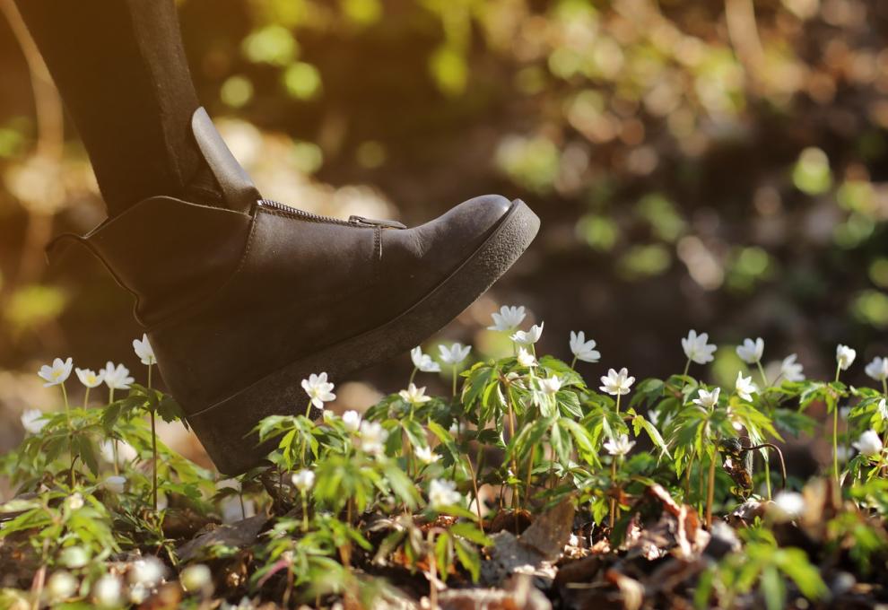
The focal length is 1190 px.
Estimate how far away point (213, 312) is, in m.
0.746
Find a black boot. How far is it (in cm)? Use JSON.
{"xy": [291, 291], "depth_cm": 75.9}
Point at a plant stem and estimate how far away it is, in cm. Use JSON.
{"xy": [153, 445], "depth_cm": 70.1}
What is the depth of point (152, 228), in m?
0.730
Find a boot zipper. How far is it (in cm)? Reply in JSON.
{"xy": [329, 219], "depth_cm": 77.0}
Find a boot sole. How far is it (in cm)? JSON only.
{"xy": [360, 347], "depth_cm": 77.2}
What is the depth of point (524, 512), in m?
0.664
